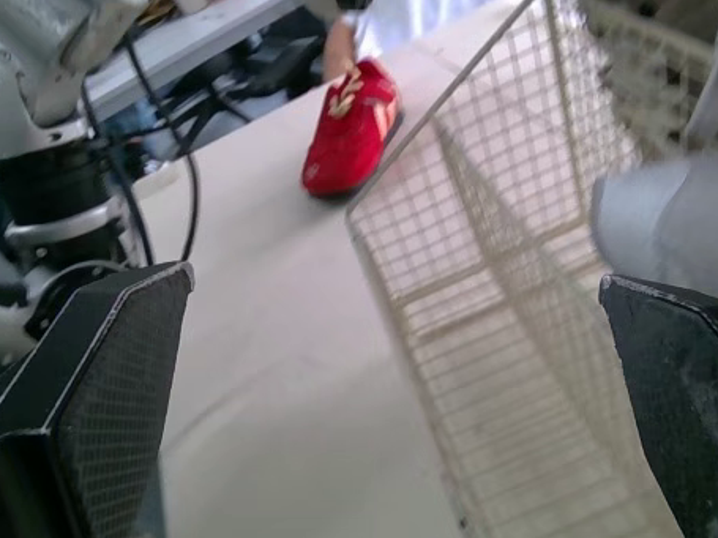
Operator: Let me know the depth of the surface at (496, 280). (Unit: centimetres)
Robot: Roughly 41.3 centimetres
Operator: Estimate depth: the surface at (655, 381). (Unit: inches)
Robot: Roughly 3.4 inches
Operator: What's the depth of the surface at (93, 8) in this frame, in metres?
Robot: Roughly 0.299 metres
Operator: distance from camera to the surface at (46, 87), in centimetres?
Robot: Roughly 31.7 centimetres
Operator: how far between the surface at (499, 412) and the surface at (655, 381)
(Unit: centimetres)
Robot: Roughly 26.8 centimetres
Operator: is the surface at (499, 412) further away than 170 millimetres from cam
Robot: Yes
